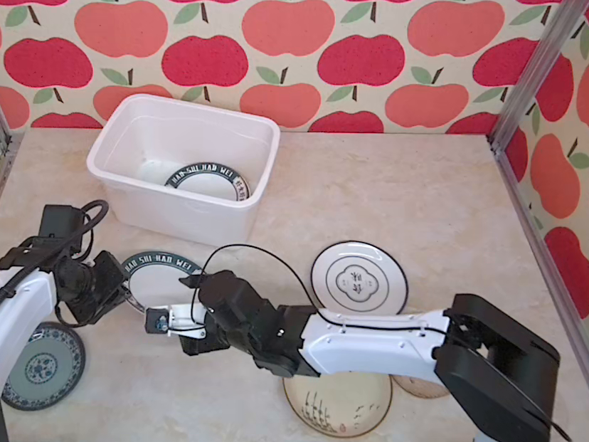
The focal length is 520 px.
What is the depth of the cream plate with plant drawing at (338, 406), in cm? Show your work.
Edge pixels: (287, 406), (388, 406)
Physical size ≈ 16.2 cm
Size in the image = 388 − 287 = 101 px
Depth = focal length × physical size / size in the image = 520 × 16.2 / 101 = 83.4 cm
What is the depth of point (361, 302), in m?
0.96
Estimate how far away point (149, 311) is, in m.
0.74
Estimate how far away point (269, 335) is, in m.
0.68
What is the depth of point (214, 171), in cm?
112.4
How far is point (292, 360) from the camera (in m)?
0.64
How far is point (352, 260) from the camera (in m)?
1.02
